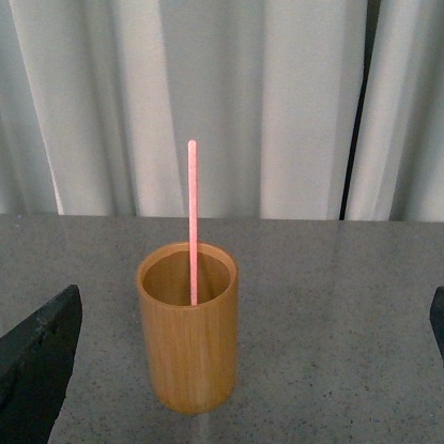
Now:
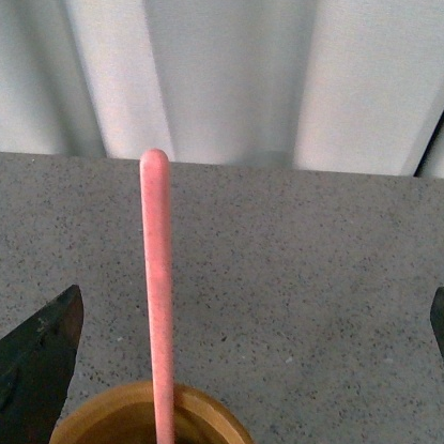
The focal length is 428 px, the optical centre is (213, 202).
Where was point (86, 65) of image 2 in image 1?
[134, 157]
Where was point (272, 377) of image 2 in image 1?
[249, 310]
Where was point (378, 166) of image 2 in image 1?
[311, 213]
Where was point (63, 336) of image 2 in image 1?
on the gripper
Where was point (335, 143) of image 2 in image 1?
[283, 199]
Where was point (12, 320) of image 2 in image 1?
[91, 293]
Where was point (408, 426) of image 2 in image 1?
[327, 328]
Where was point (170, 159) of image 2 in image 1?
[182, 215]
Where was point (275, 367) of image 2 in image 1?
[251, 306]
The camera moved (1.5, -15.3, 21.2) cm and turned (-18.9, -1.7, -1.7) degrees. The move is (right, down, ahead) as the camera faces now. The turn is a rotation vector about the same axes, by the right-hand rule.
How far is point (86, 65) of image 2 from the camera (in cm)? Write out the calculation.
In image 1: (134, 157)
Lens distortion: small
Without the rotation = (134, 157) rotated by (18.9, 1.7, 1.7) degrees = (144, 2)
Disparity in y = 2 - 65 = -63 px
Pixels from centre = 2 - 202 = -200 px
Depth = (focal length * move down - pixels from centre * move ahead) / disparity = (428 * (-15.3) - (-200) * 21.2) / (-63) = (-6548.4 - (-4240)) / (-63) = -2308.4 / (-63) = 36.6 cm
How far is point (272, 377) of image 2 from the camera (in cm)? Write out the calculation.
In image 1: (249, 310)
Lens distortion: small
Without the rotation = (249, 310) rotated by (18.9, 1.7, 1.7) degrees = (260, 168)
Disparity in y = 168 - 377 = -209 px
Pixels from centre = 168 - 202 = -34 px
Depth = (focal length * move down - pixels from centre * move ahead) / disparity = (428 * (-15.3) - (-34) * 21.2) / (-209) = (-6548.4 - (-720.8)) / (-209) = -5827.6 / (-209) = 27.9 cm
